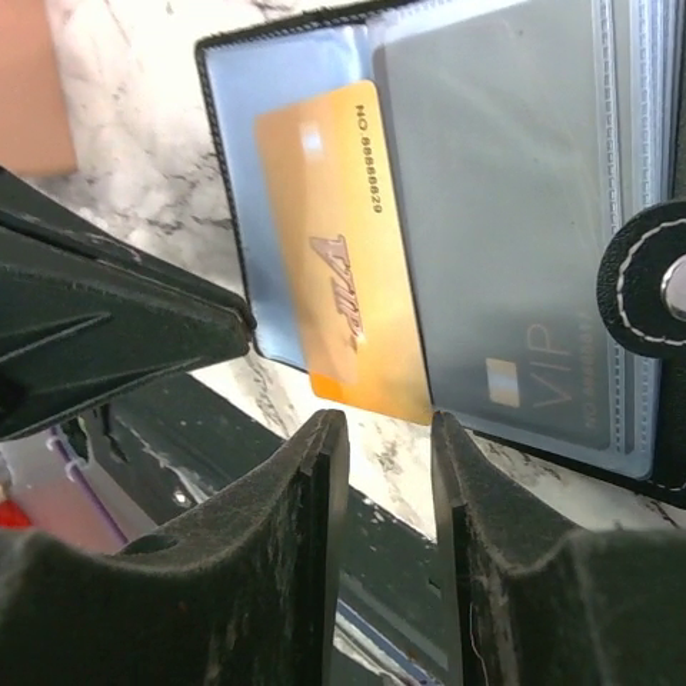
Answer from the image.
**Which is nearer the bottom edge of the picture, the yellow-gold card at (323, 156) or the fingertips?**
the fingertips

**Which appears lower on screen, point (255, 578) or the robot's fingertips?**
point (255, 578)

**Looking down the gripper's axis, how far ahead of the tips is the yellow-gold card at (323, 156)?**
roughly 57 mm

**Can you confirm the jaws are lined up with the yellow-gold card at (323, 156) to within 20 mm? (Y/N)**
N

